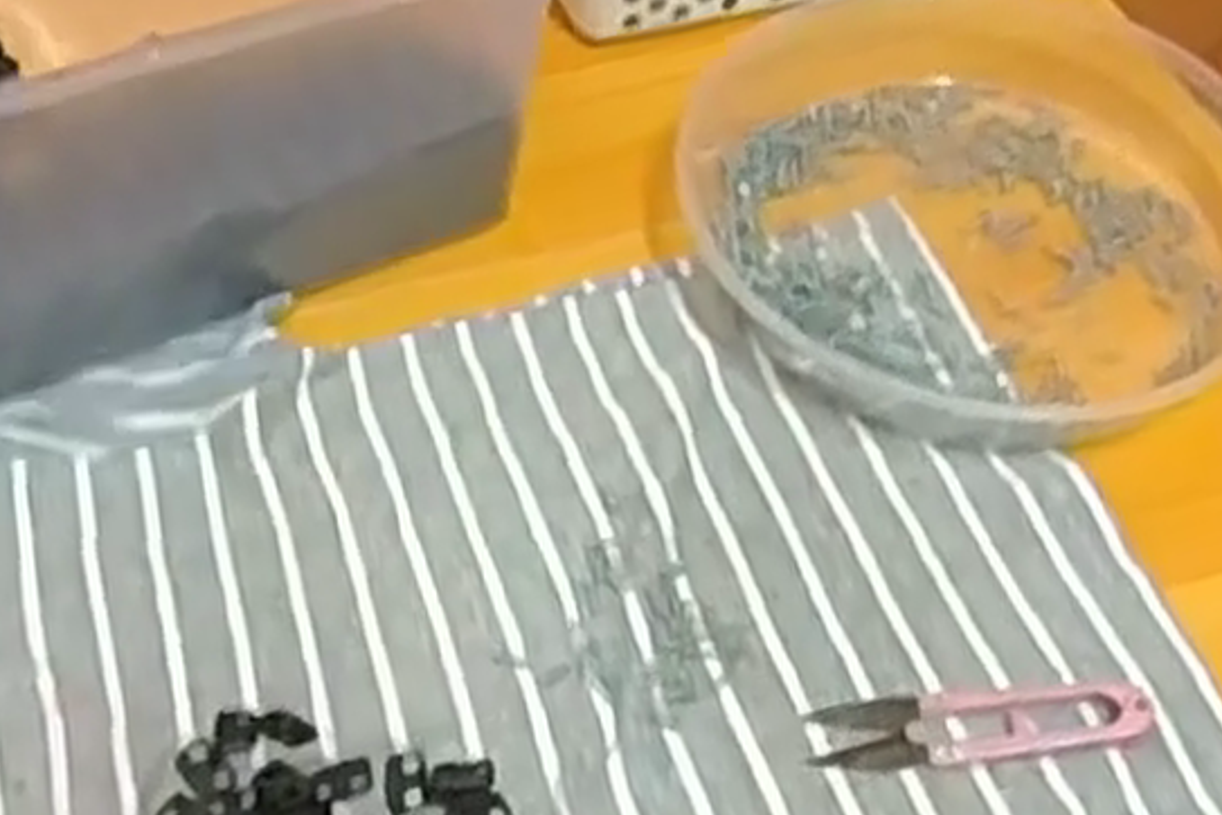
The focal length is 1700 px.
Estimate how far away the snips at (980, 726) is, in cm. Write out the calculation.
Edge pixels: (820, 730), (1153, 710)
Physical size ≈ 9.9 cm
Apparent size = sqrt((1153 - 820)^2 + (730 - 710)^2) = 334 px
Depth = focal length * physical size / apparent size = 1700 * 9.9 / 334 = 50.4 cm
